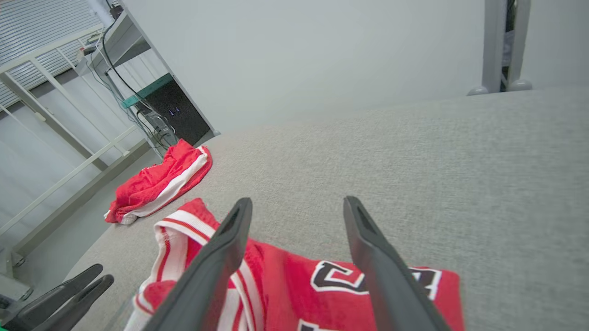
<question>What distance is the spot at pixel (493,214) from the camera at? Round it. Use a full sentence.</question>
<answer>Measured from the camera, the spot at pixel (493,214) is 15 centimeters away.</answer>
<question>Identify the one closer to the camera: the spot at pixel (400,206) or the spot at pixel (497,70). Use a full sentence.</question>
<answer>Checking the spot at pixel (400,206) against the spot at pixel (497,70), the one with less depth is the spot at pixel (400,206).</answer>
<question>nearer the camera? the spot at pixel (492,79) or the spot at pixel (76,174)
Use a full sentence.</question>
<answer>Between the spot at pixel (492,79) and the spot at pixel (76,174), the lens is nearest to the spot at pixel (492,79).</answer>
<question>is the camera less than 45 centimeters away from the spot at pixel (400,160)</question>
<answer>Yes</answer>
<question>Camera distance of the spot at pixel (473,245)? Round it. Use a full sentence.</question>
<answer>By my estimate, the spot at pixel (473,245) is 14 centimeters from the camera.</answer>
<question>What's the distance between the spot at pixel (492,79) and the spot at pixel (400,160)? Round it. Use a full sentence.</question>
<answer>The real-world distance between the spot at pixel (492,79) and the spot at pixel (400,160) is approximately 44 centimeters.</answer>
